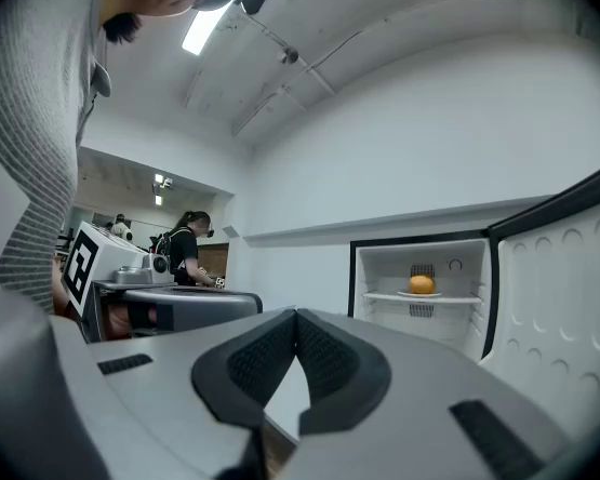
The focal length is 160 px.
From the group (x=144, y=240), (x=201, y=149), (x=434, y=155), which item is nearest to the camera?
(x=434, y=155)

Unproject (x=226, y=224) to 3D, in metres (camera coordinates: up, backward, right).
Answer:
(0.217, -2.181, -1.042)

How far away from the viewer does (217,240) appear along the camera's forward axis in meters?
2.486

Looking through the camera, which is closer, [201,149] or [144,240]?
[201,149]

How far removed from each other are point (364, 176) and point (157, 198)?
4.712m

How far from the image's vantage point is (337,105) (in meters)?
1.465

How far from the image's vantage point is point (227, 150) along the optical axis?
2.096 metres

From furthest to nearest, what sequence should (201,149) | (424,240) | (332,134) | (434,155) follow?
(201,149)
(332,134)
(434,155)
(424,240)

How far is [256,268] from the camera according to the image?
190.2 centimetres

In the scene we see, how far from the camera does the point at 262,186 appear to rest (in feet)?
6.724

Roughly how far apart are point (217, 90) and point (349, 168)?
206.2 centimetres

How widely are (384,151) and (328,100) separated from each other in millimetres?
1091

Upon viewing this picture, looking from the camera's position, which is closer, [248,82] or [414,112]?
[414,112]

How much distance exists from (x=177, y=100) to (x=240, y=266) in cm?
259.3

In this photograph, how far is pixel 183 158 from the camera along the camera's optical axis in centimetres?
164.6

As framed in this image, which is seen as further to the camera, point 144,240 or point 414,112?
point 144,240

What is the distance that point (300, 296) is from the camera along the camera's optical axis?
1465mm

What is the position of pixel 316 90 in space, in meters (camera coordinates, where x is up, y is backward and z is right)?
(1.781, -1.517, 0.215)

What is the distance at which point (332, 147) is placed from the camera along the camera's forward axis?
144.8cm

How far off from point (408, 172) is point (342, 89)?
1367mm

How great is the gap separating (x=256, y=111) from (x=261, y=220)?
147.8cm

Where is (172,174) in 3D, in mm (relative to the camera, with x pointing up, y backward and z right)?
(789, -1586, -1557)

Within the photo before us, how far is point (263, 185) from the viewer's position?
6.677 feet
